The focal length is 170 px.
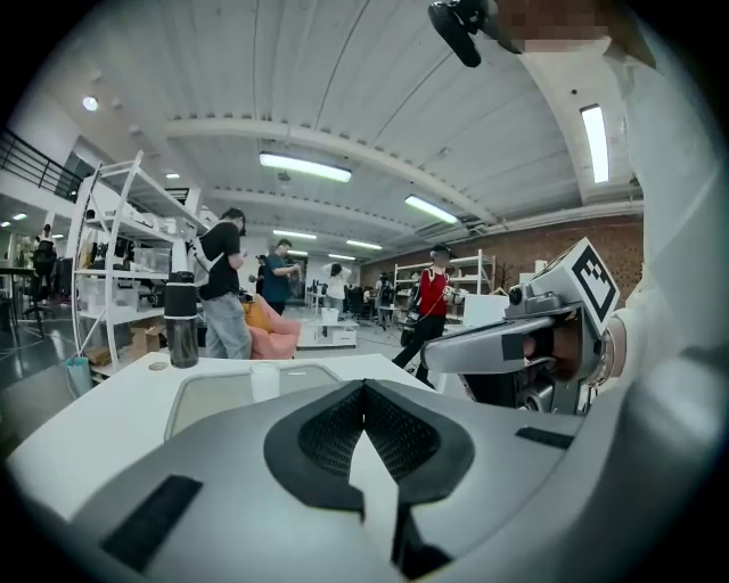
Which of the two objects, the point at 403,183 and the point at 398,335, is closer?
the point at 403,183

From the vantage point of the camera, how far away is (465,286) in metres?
3.970

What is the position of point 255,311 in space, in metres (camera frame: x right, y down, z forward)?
(-1.130, 0.199, 1.657)

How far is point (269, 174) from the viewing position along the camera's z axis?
2.576 metres

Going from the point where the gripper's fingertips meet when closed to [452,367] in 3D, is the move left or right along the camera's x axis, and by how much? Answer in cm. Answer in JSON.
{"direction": "right", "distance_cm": 6.6}

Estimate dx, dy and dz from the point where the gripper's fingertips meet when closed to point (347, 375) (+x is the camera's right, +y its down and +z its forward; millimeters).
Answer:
(-50, 185, 359)

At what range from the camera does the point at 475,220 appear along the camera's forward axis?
10.873 ft

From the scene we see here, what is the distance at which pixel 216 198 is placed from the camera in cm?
286.6

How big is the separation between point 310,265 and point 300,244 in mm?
945

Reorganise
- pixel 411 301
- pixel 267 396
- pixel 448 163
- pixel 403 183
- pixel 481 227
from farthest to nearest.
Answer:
pixel 481 227 → pixel 403 183 → pixel 448 163 → pixel 411 301 → pixel 267 396

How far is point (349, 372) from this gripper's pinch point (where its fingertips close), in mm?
421

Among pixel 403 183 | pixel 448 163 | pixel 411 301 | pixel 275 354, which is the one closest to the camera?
pixel 275 354

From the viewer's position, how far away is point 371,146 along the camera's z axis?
1.939m

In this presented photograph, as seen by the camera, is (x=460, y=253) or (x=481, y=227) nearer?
(x=481, y=227)

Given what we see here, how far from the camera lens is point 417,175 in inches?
89.13

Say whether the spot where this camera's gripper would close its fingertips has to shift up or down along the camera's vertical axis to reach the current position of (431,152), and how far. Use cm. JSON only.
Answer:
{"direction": "up", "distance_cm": 200.0}

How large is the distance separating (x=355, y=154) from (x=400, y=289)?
4596 millimetres

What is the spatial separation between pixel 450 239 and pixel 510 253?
1.681m

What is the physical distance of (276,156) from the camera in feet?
5.530

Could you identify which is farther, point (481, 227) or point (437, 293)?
point (481, 227)

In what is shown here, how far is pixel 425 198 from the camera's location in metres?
3.165

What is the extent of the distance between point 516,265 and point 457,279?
1.295 metres

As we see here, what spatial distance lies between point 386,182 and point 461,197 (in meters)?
1.417

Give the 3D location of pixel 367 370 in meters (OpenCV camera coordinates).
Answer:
(0.015, 0.241, 0.506)

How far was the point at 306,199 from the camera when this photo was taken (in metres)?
3.555

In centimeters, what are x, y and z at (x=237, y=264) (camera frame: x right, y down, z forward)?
(-98.1, -22.1, 117.7)

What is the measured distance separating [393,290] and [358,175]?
346.2cm
